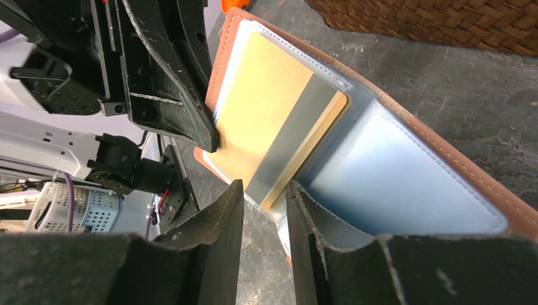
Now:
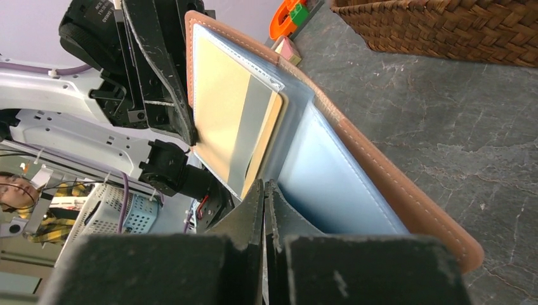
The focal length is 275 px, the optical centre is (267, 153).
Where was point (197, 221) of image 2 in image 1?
[160, 216]
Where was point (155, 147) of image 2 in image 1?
[104, 143]
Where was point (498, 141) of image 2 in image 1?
[461, 134]
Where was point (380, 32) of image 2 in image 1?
[336, 8]
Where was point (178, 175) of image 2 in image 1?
[133, 172]
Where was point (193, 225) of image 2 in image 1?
[156, 221]
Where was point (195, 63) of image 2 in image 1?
moved
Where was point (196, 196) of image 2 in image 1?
[156, 190]
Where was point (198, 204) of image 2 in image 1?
[160, 198]
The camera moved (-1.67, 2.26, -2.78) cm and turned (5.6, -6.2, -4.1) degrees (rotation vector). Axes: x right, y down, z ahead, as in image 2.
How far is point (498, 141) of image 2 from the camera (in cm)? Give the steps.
In image 1: (461, 134)
Lens distortion: small
Corrected for the turn = (461, 134) rotated by (-5.6, 6.2, 4.1) degrees = (510, 177)
Disparity in y = 177 - 141 = 36 px
Pixels from centre = 177 - 153 = 24 px
Depth = (focal length · move down - pixels from centre · move ahead) / disparity = (275 · 2.26 - 24 · (-2.78)) / 36 = (621.5 - (-66.72)) / 36 = 688.22 / 36 = 19.1 cm
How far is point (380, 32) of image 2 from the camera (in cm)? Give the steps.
In image 1: (336, 8)
Lens distortion: small
Corrected for the turn = (336, 8) rotated by (-5.6, 6.2, 4.1) degrees = (374, 43)
Disparity in y = 43 - 32 = 11 px
Pixels from centre = 43 - 153 = -110 px
Depth = (focal length · move down - pixels from centre · move ahead) / disparity = (275 · 2.26 - (-110) · (-2.78)) / 11 = (621.5 - 305.8) / 11 = 315.7 / 11 = 28.7 cm
